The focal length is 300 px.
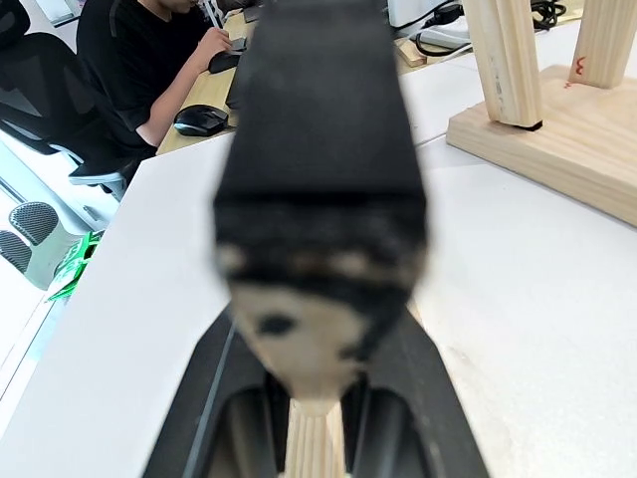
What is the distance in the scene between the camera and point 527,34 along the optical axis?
0.651 ft

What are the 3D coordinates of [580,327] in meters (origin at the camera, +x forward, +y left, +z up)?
(0.165, -0.145, -0.044)

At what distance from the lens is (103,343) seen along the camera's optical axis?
10.10 inches

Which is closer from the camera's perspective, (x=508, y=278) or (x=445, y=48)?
(x=508, y=278)

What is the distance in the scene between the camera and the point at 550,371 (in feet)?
0.51

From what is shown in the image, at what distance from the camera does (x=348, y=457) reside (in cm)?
6.7

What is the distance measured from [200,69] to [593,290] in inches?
37.07

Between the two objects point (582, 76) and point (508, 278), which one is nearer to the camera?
point (508, 278)

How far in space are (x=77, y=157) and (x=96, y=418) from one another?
1045 mm

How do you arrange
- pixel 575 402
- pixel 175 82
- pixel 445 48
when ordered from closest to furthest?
pixel 575 402 < pixel 445 48 < pixel 175 82

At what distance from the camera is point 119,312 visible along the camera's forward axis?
0.906 feet

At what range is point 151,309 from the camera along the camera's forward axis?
0.27m

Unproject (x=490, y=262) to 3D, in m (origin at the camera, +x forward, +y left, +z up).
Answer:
(0.208, -0.120, -0.011)

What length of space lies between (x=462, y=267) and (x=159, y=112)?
33.71 inches

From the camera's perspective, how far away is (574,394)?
146 mm

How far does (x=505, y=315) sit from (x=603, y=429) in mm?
65

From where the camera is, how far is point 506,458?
5.42 inches

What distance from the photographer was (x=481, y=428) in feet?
0.48

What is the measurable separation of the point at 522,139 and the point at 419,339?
25.5 centimetres

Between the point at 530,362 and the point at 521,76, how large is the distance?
19.1 cm

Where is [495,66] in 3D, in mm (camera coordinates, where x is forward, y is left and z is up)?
(219, -130, 130)

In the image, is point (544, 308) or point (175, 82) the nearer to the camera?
point (544, 308)

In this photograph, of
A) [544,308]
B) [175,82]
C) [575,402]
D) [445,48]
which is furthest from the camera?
[175,82]
